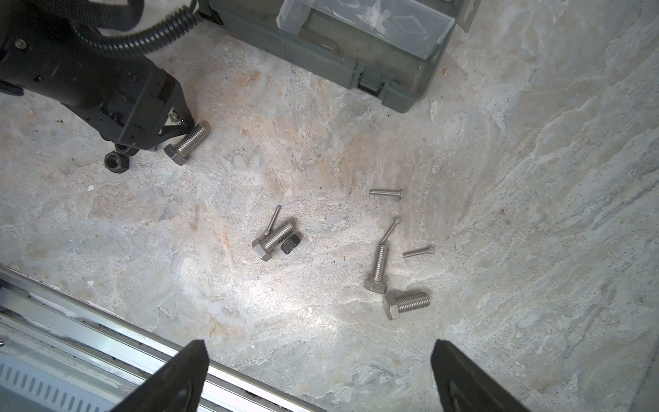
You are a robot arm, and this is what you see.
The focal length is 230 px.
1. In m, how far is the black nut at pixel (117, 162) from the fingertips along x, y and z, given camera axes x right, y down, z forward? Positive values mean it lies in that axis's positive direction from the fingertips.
(-0.245, -0.119, 0.189)
